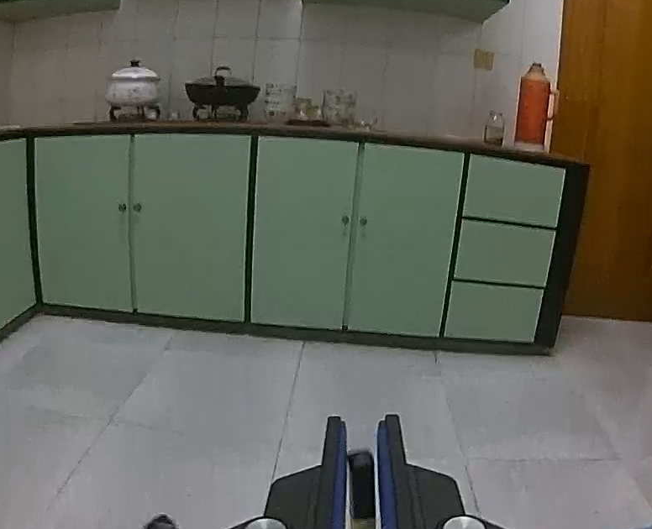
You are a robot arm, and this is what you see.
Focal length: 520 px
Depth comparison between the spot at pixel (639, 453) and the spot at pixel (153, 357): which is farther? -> The spot at pixel (153, 357).
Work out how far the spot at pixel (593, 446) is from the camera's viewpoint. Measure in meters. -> 1.31 metres.
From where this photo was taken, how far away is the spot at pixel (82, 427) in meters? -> 1.27 metres.
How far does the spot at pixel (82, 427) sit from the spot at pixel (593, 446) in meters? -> 1.47 metres.
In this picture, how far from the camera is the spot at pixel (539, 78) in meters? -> 1.73 metres.
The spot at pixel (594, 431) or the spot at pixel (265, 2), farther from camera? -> The spot at pixel (265, 2).
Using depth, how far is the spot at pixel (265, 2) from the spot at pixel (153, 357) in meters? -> 1.56 metres.
